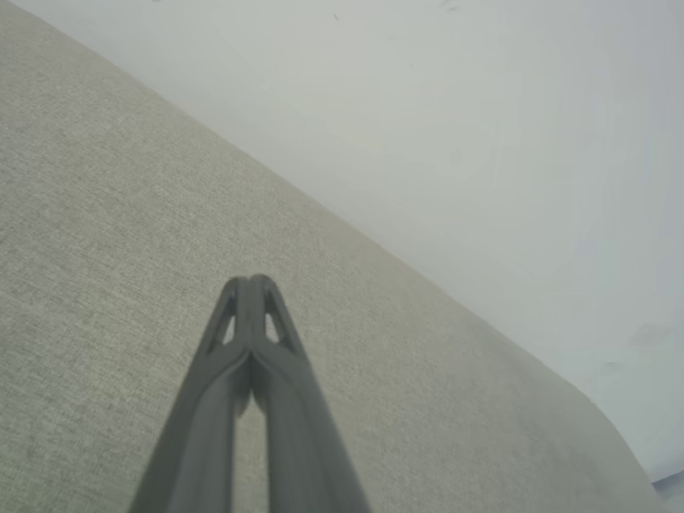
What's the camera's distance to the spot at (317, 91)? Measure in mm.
601 millimeters
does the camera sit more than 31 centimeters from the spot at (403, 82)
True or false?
true
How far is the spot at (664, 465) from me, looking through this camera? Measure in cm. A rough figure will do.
118 centimeters
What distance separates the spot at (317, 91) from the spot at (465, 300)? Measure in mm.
466 millimeters
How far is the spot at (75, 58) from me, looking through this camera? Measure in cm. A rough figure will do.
34 centimeters
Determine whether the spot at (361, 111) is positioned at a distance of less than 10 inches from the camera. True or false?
false
